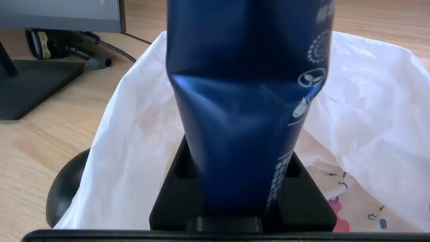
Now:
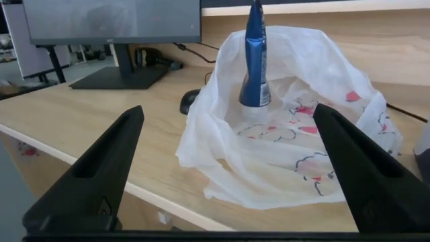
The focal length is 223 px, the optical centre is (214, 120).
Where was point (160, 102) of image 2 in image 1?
[24, 168]
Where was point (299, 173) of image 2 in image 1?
out of view
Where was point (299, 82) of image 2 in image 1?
[316, 140]
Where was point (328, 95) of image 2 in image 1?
[381, 186]
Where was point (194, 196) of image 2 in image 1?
out of view
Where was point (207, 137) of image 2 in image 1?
out of view
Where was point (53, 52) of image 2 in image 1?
out of view
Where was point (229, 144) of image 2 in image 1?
out of view
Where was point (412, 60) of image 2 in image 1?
out of view
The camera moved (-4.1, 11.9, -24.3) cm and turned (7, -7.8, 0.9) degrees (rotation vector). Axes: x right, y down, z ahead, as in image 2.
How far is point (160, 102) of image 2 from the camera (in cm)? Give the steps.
In image 1: (24, 168)
Lens distortion: small
Corrected for the turn = (24, 168) rotated by (-7, 7.8, -0.9) degrees = (67, 194)
Parallax in x = 67 - 160 = -93 px
Pixels from centre = 67 - 214 = -147 px
Depth = (focal length * move right - pixels from centre * move ahead) / parallax = (223 * (-4.1) - (-147) * (-24.3)) / (-93) = (-914.3 - 3572.1) / (-93) = -4486.4 / (-93) = 48.2 cm
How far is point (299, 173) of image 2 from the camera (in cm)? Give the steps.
In image 1: out of view, so can't triangulate
Depth by eye ≈ 26.0 cm
